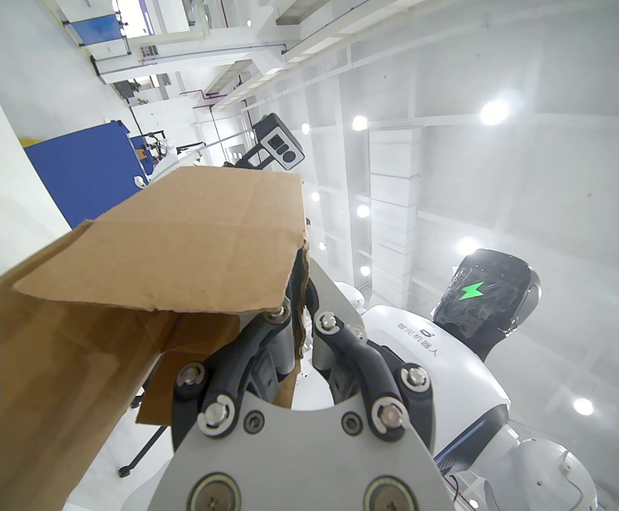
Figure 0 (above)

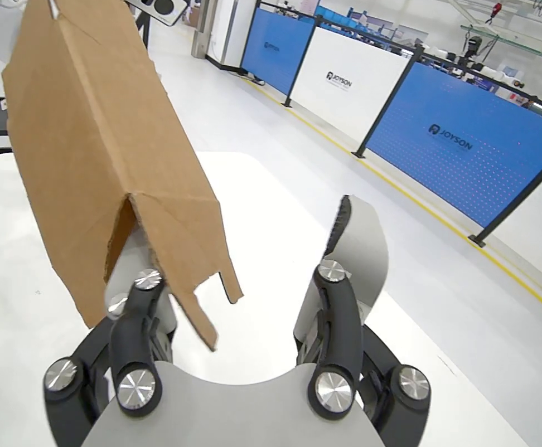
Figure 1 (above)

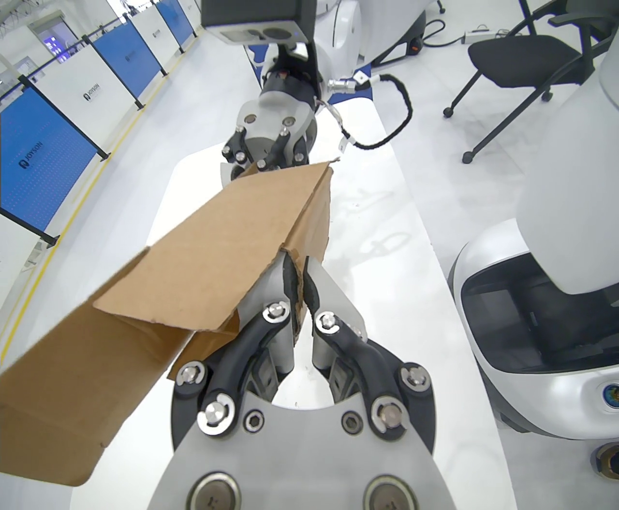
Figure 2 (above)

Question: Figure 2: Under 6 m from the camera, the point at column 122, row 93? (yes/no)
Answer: Yes.

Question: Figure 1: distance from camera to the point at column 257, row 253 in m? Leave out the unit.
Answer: 0.46

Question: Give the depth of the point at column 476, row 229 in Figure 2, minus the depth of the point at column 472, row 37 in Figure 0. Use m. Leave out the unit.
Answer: -1.66

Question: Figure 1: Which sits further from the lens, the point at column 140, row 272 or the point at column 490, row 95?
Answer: point at column 490, row 95

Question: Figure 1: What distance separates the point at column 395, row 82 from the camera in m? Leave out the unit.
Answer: 2.86

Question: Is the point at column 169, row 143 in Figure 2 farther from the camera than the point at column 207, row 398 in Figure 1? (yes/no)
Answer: Yes.

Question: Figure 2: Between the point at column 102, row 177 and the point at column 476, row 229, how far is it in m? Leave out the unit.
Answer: 3.81

